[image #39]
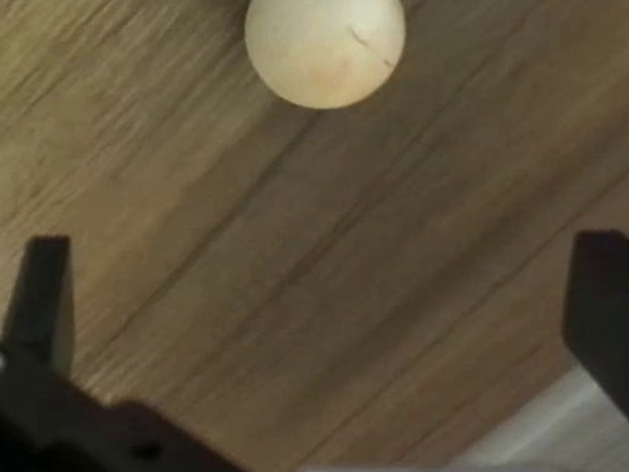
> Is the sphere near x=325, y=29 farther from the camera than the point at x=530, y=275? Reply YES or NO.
NO
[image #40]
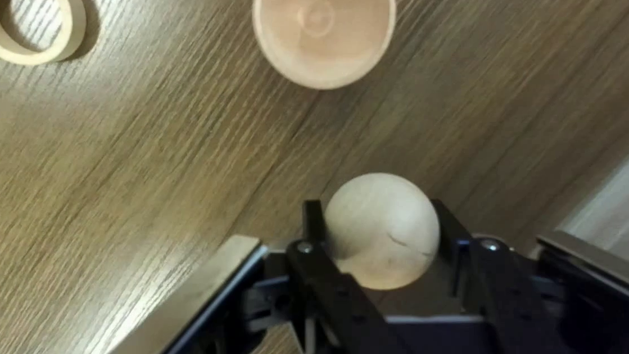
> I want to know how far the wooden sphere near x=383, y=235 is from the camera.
Approximately 14 cm
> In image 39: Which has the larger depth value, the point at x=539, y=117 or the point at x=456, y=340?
The point at x=456, y=340
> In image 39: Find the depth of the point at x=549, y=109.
Approximately 30 cm
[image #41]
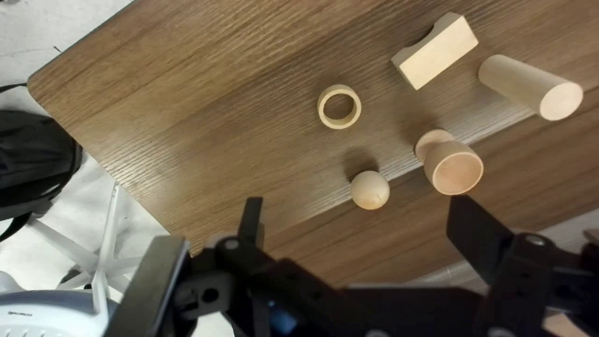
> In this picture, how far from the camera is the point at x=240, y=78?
Approximately 32 cm
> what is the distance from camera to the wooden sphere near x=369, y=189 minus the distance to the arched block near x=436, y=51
Approximately 6 cm
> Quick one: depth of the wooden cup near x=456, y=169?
Approximately 33 cm
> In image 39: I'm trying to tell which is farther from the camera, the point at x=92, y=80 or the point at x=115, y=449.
The point at x=92, y=80
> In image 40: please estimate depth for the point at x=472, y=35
Approximately 20 cm
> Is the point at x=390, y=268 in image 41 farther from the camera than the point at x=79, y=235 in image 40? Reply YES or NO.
YES
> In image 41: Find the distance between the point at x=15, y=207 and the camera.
Approximately 82 cm
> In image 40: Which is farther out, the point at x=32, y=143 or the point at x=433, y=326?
The point at x=32, y=143
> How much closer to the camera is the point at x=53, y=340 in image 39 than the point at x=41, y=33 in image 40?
6 cm
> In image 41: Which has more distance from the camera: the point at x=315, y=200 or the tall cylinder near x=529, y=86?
The point at x=315, y=200
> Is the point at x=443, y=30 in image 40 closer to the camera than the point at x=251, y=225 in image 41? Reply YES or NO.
NO
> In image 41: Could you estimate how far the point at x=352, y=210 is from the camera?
Approximately 41 cm
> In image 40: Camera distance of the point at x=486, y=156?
Approximately 22 cm
